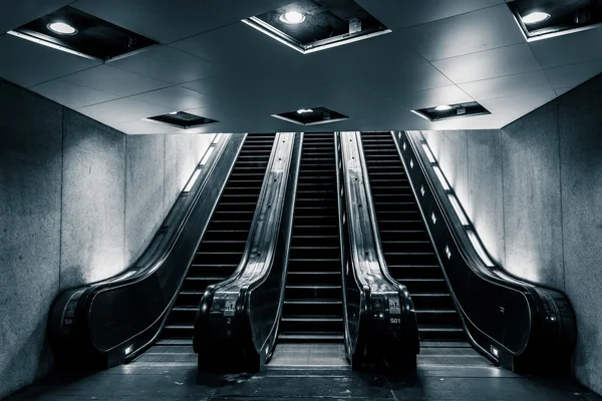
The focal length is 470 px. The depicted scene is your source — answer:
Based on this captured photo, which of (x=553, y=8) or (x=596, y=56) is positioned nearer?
(x=553, y=8)

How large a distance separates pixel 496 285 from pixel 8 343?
16.8ft

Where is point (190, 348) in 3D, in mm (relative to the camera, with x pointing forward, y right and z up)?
(5980, -1417, -1892)

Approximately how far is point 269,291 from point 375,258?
152 centimetres

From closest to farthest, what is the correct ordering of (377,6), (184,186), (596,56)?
(377,6) < (596,56) < (184,186)

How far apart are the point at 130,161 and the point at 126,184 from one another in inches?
14.7

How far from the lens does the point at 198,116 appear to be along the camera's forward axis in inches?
243

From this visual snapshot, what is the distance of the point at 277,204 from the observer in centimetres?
845

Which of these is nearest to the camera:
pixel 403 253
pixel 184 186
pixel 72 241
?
pixel 72 241

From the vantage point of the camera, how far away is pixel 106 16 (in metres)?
2.99

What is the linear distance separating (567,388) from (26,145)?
5653 millimetres

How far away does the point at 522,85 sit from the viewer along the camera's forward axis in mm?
4457

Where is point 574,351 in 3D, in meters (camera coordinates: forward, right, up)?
(4.68, 2.73, -1.51)

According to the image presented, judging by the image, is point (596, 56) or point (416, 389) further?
point (416, 389)

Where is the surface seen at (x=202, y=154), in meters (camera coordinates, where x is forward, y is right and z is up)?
(10.90, -2.30, 1.06)

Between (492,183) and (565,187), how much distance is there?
80.0 inches

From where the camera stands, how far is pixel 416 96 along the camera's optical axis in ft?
15.9

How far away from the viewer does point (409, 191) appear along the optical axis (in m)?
9.68

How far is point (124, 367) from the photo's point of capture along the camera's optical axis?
5.20 m

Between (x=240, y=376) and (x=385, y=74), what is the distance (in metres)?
3.32

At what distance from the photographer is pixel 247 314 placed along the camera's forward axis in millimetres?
5059

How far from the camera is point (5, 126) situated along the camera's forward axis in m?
4.27

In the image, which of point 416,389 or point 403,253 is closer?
point 416,389
